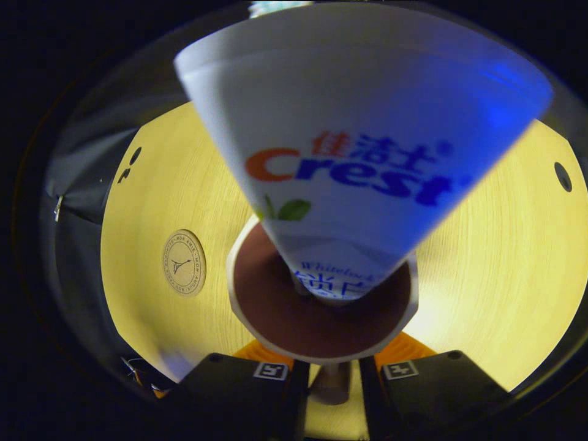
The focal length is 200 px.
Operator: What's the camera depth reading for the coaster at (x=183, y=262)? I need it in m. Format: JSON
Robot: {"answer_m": 0.219}
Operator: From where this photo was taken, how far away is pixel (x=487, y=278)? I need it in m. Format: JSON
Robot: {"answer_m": 0.107}
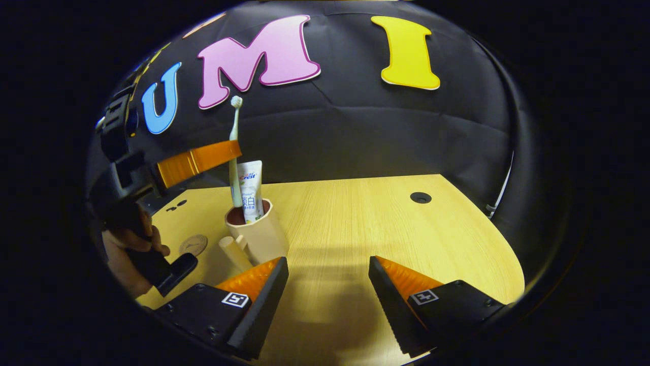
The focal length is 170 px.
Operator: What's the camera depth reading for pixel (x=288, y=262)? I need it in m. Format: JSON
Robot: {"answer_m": 0.228}
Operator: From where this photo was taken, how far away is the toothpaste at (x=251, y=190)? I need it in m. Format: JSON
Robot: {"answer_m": 0.211}
